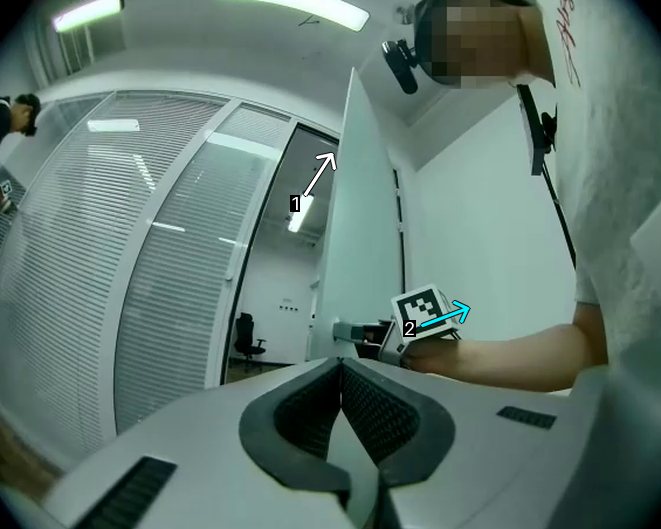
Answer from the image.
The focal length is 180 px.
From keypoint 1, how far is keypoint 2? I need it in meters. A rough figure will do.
2.85 meters
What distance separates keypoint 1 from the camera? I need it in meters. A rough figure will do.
2.65 meters
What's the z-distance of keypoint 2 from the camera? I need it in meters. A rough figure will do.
0.78 meters
